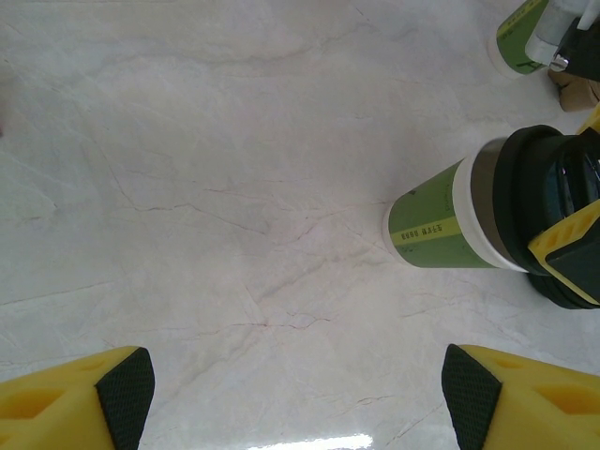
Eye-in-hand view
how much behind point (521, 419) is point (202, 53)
227 mm
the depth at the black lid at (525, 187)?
195 mm
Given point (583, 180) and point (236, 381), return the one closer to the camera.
point (583, 180)
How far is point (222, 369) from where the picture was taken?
250 mm
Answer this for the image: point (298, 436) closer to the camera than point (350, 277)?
yes
